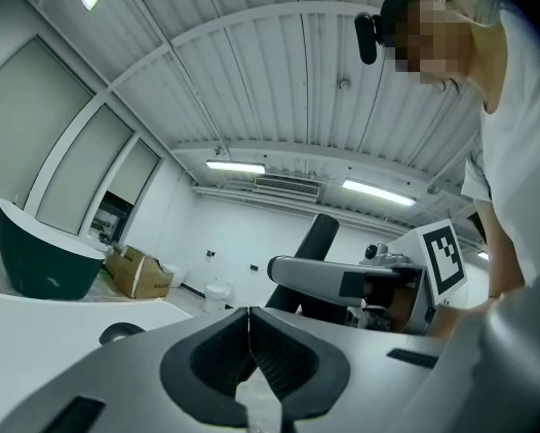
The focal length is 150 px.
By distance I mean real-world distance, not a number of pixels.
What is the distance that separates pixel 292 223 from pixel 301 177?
1135 mm

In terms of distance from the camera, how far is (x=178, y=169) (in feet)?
10.98

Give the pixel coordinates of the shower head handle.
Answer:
(314,240)

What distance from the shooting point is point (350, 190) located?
2.87 m

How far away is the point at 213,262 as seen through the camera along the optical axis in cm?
336.4

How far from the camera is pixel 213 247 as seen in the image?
350.3 cm

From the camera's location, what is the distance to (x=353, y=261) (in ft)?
9.93

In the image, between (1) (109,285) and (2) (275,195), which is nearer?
(1) (109,285)

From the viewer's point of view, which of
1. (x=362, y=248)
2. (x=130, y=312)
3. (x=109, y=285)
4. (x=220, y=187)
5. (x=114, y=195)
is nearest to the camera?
(x=130, y=312)

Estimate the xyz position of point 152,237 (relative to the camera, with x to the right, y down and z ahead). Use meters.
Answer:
(-2.611, 0.425, 2.848)

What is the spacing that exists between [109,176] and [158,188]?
44.75 inches

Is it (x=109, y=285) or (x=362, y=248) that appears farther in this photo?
(x=362, y=248)

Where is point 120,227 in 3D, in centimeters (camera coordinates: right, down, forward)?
(-300.1, 17.0, 228.8)

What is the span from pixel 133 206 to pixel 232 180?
2.32 meters

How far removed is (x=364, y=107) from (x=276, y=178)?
1905 mm

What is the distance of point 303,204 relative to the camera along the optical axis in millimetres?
3189

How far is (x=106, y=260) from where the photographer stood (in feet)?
5.75

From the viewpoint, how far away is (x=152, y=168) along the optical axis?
2.75 m
